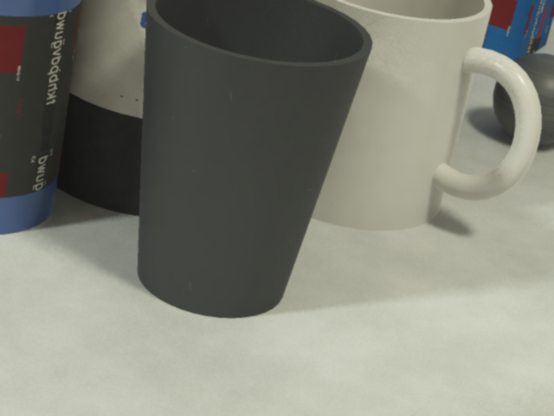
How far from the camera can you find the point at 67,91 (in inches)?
21.44

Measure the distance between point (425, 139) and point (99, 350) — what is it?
0.172 meters

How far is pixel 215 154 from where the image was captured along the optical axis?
0.488 m

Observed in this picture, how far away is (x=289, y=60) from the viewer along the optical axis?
540 mm

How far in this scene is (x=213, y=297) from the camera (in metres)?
0.517

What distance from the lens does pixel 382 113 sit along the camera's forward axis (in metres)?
0.583

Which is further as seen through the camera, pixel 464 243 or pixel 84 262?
pixel 464 243

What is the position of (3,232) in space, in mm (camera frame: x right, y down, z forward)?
(-98, 9, 546)

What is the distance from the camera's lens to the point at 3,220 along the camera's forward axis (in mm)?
543

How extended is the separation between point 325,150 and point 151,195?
6.1 cm

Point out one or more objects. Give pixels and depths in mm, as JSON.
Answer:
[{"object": "mug", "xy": [420, 115], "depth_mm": 588}]

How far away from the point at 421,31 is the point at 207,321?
0.140 m

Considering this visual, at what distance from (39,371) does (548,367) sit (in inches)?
7.06

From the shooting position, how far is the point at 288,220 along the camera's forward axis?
1.671 ft

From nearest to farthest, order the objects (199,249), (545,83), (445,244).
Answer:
(199,249) → (445,244) → (545,83)

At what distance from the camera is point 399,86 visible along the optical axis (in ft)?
1.899

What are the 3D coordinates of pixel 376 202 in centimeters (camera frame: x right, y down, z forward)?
(3.9, -0.2, 60.0)
